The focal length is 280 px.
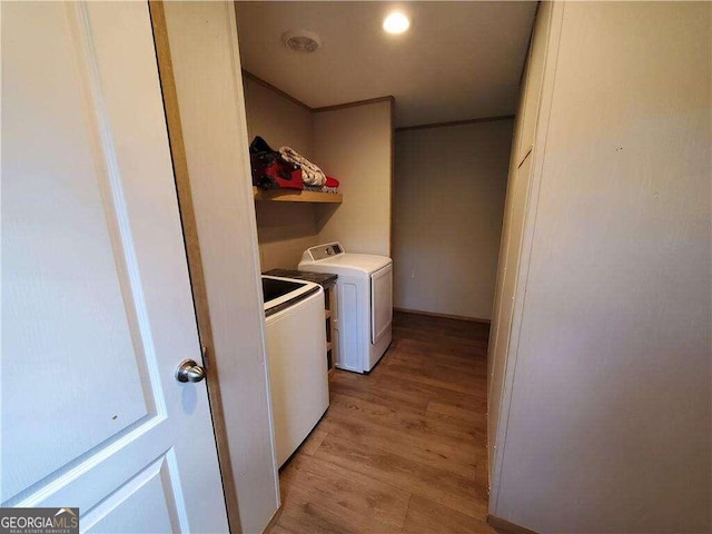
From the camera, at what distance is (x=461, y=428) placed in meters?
1.84

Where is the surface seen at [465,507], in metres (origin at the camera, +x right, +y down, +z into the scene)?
(0.53, 1.16, 1.36)

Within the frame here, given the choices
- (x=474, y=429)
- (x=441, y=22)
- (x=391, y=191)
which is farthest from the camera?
(x=391, y=191)

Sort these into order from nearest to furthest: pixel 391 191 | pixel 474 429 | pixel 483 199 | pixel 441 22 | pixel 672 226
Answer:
1. pixel 672 226
2. pixel 441 22
3. pixel 474 429
4. pixel 391 191
5. pixel 483 199

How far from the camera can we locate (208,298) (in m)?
0.86

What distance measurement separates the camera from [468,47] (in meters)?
1.61

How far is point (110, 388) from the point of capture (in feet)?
2.05

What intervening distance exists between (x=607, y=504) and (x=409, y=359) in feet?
5.43

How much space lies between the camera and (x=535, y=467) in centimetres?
116

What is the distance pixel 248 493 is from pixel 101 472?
67cm

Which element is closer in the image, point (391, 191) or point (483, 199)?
point (391, 191)

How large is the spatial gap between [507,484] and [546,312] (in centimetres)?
81

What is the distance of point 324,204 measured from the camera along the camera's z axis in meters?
2.85

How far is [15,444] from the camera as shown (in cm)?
50

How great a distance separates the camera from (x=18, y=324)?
1.61 feet

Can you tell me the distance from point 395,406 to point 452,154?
8.87 feet

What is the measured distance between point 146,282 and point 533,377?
131 centimetres

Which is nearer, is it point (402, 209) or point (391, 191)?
point (391, 191)

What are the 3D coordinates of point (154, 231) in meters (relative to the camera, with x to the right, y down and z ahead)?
(-0.49, -0.08, 0.68)

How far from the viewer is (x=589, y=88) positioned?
856 mm

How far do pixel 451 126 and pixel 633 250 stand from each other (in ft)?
8.96

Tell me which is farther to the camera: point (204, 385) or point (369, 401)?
point (369, 401)

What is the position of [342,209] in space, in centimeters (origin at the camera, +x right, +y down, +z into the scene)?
(-14, -56, 277)
